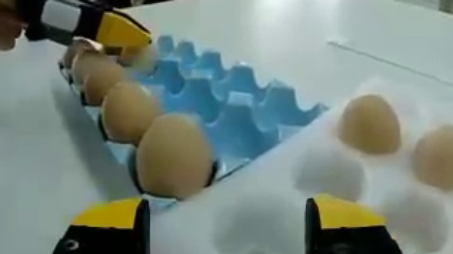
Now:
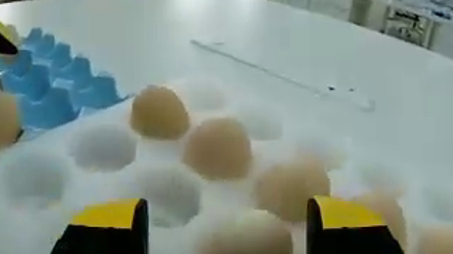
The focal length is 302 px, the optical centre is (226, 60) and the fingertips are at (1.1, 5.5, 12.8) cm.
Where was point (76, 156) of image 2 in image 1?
[302, 188]
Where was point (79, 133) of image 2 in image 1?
[296, 159]
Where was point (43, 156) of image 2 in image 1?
[265, 194]
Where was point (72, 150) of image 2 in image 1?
[296, 182]
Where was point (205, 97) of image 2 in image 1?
[402, 104]
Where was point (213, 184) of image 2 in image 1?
[449, 197]
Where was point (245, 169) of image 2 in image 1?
out of view
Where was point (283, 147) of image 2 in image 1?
out of view
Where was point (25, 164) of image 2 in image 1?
[242, 209]
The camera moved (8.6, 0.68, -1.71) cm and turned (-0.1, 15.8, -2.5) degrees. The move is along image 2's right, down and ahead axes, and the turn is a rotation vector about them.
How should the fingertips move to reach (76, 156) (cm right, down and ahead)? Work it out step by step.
In image 1: (302, 188)
Lens distortion: too large to triangulate
Depth ~ 15.8 cm
Right of the camera ~ -8.9 cm
Down from the camera ~ 5.8 cm
From the fingertips = (right, down, depth) - fingertips = (-8.9, 5.8, 15.8) - (1.1, 5.5, 12.8) = (-10.0, 0.3, 3.0) cm
Between the fingers? no
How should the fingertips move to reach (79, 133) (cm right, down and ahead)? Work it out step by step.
In image 1: (296, 159)
Lens distortion: too large to triangulate
Depth ~ 17.7 cm
Right of the camera ~ -9.6 cm
Down from the camera ~ 4.8 cm
From the fingertips = (right, down, depth) - fingertips = (-9.6, 4.8, 17.7) - (1.1, 5.5, 12.8) = (-10.7, -0.7, 4.9) cm
Between the fingers? no
